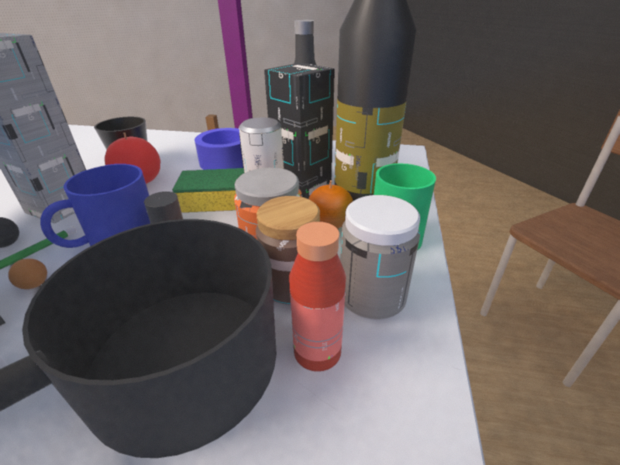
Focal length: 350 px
- Along the viewing direction, how far away is the jar near (x=379, y=255)?
A) 0.301 meters B) 0.550 meters
- A) 0.301 meters
- quick check: the surface at (x=163, y=286) or the surface at (x=132, y=215) closer to cam?
A) the surface at (x=132, y=215) B) the surface at (x=163, y=286)
- B) the surface at (x=163, y=286)
- When you look at this photo, can you tell me which of the two, the surface at (x=28, y=229) or the pot near (x=153, y=328), is positioned farther away from the camera that took it?
A) the pot near (x=153, y=328) B) the surface at (x=28, y=229)
- B) the surface at (x=28, y=229)
